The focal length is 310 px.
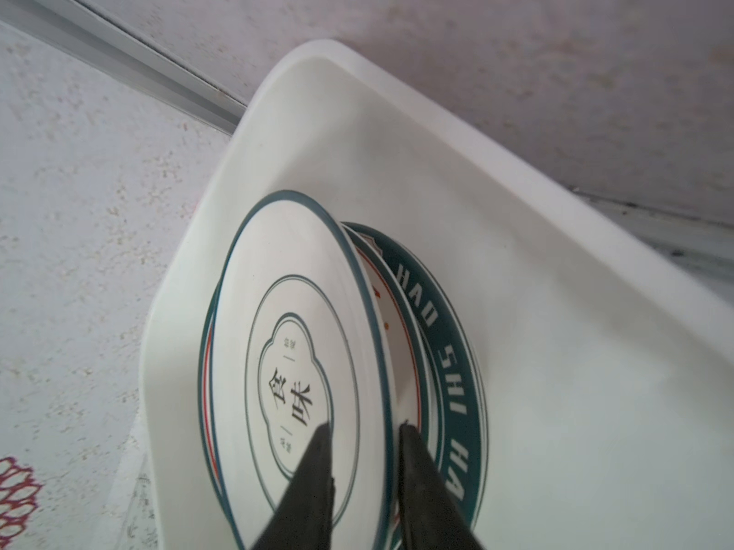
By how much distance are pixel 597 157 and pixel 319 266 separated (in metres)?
0.131

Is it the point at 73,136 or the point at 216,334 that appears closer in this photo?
the point at 216,334

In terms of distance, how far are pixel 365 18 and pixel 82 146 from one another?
1.009 feet

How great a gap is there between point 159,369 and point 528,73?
277mm

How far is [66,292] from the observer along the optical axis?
309mm

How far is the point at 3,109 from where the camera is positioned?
0.785ft

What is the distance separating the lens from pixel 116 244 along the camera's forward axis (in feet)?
1.063

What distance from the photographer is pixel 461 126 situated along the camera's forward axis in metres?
0.093

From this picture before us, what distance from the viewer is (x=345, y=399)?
0.124m

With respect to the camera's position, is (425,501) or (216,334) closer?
(425,501)

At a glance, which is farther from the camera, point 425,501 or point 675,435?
point 675,435

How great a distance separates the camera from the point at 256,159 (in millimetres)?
190

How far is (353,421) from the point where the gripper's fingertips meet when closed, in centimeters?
2.4

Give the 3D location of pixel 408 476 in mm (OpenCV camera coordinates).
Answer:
(10, 45, 75)

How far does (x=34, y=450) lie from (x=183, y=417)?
275mm

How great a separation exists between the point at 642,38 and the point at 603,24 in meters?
0.010

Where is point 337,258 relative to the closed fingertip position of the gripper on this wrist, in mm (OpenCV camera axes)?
(-12, -55, 26)

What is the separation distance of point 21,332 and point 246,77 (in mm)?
314

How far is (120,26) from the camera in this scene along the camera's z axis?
0.790ft

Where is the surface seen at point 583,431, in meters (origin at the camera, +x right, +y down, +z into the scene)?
(0.085, 0.058, 0.123)

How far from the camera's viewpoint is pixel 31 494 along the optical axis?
35.4 cm

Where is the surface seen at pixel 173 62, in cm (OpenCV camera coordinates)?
(-17.2, -17.7, 26.9)

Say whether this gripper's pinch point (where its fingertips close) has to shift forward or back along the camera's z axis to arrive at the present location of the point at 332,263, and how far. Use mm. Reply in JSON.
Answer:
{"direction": "forward", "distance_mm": 29}

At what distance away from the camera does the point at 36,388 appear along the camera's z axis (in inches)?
12.65

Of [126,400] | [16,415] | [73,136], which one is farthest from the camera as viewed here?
[126,400]

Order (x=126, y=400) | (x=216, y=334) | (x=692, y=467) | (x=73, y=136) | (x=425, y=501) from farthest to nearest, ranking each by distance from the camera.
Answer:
1. (x=126, y=400)
2. (x=73, y=136)
3. (x=216, y=334)
4. (x=692, y=467)
5. (x=425, y=501)

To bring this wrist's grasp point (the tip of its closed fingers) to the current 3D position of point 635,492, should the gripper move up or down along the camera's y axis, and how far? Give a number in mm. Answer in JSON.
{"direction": "down", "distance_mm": 24}
